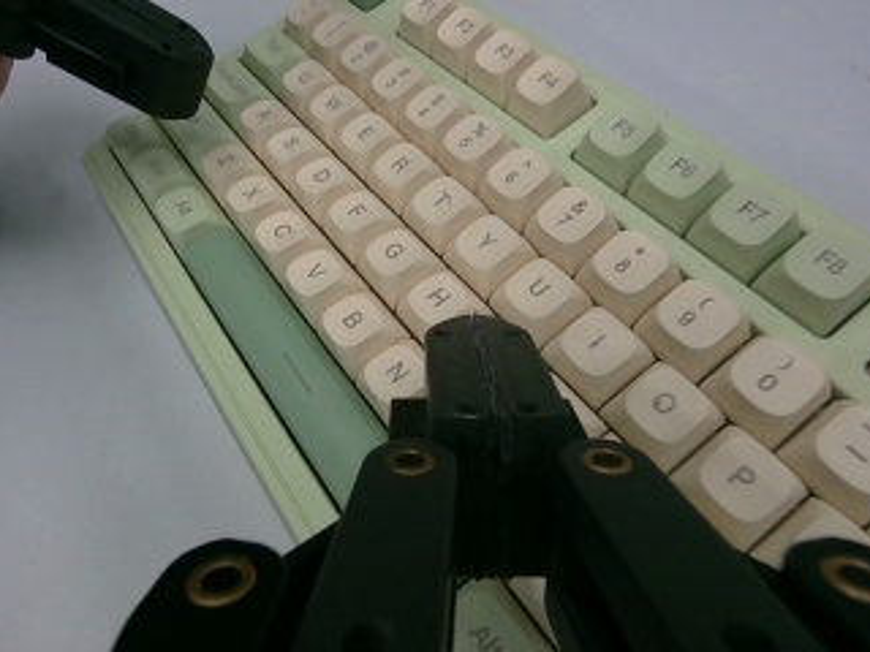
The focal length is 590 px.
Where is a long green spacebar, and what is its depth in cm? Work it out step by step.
Location: (335, 427)
Endpoints: (257, 374), (314, 336)
Span in pixels = sqrt((314 - 257)^2 + (374 - 336)^2) = 69 px
True span ≈ 1.6 cm
Distance = focal length * true span / span in pixels = 590 * 1.6 / 69 = 13.7 cm
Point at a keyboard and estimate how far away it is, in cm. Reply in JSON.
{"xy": [411, 177], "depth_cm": 16.1}
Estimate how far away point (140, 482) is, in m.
0.163
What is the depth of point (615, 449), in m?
0.068
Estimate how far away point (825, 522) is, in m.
0.105
